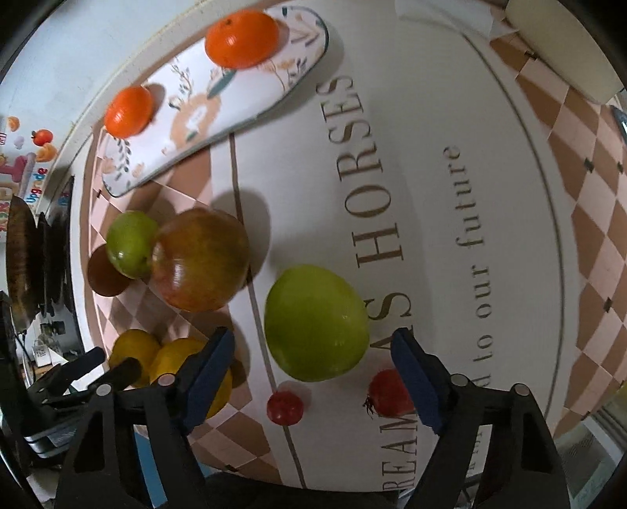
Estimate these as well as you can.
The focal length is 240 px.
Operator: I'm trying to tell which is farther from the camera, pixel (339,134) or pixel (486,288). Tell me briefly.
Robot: Pixel (339,134), it's more distant.
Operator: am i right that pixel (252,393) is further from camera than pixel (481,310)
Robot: Yes.
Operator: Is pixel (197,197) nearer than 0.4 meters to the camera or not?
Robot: Yes.
